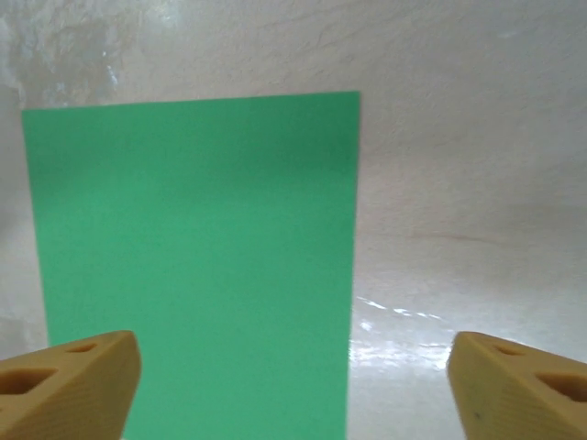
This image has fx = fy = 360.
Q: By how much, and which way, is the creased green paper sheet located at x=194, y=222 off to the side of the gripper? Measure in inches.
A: left by 1.9 inches
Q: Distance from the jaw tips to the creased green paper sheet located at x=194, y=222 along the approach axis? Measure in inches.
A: roughly 3.4 inches
